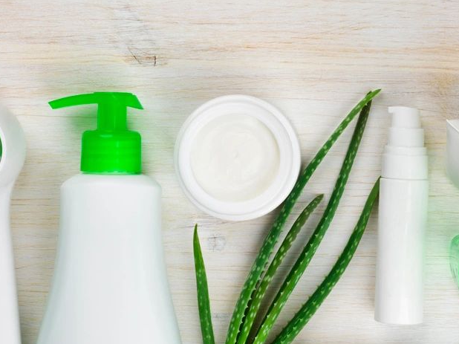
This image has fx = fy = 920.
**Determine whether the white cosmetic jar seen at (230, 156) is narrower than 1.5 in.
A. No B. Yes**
A. No

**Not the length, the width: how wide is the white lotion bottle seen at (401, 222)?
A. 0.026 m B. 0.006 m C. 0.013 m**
A. 0.026 m

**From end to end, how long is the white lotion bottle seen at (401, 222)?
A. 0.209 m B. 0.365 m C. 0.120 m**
C. 0.120 m

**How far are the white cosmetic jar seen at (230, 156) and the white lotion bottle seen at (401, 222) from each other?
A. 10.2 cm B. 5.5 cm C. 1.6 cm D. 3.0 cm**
A. 10.2 cm

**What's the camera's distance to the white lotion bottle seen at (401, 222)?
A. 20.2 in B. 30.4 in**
A. 20.2 in

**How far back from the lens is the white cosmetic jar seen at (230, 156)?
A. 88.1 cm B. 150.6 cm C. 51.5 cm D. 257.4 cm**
C. 51.5 cm

